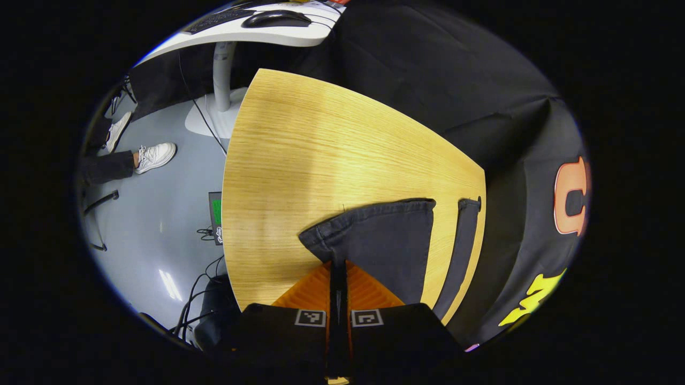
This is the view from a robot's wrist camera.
point (335,206) z distance from camera (centimeters): 14.4
measured depth of point (195,220) (centimeters): 58.6
depth at point (426,172) (centimeters): 22.1
greater camera distance (point (379,90), point (474,170)): point (379,90)
point (435,160) distance from lens (centimeters): 23.9
point (254,179) distance to camera (centimeters): 11.3
